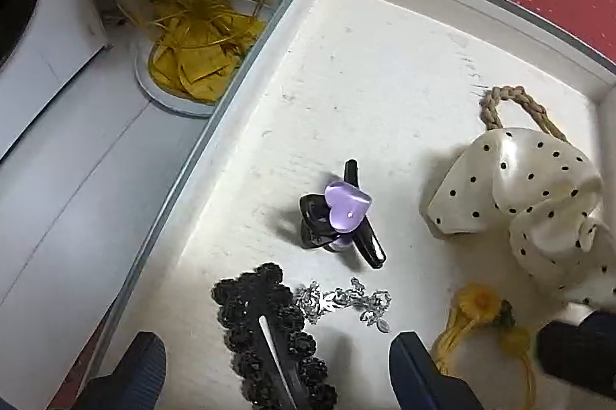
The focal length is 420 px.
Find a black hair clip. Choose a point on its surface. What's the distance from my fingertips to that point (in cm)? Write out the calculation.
Where the fingertips would meet: at (276, 340), depth ≈ 13.1 cm
Black hair clip: at (278, 367), depth ≈ 14.4 cm
Ahead = object depth - fingertip depth = 14.4 - 13.1 = 1.3 cm
Right of the fingertips ≈ 0.1 cm
Down from the fingertips ≈ 1.4 cm
Distance = √(ahead² + right² + down²) = √(1.3² + 0.1² + 1.4²) = 1.9 cm
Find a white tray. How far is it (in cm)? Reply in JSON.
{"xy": [374, 65], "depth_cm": 20.1}
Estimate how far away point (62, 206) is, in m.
0.776
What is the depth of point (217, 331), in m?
0.154
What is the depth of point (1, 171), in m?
0.792
